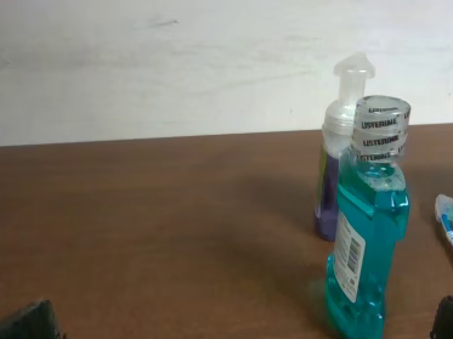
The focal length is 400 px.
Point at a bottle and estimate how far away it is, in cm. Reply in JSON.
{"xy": [373, 197], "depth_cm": 24.0}
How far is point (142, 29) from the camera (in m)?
0.55
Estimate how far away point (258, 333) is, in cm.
29.5
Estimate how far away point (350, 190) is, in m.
0.26
